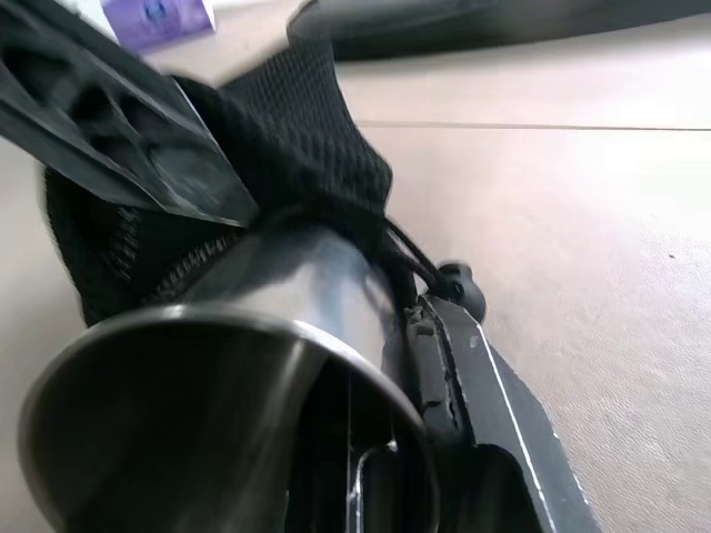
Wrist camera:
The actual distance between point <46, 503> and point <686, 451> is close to 12.2 centimetres.
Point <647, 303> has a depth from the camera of 12.2 centimetres.
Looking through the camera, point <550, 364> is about 11.6 centimetres away.
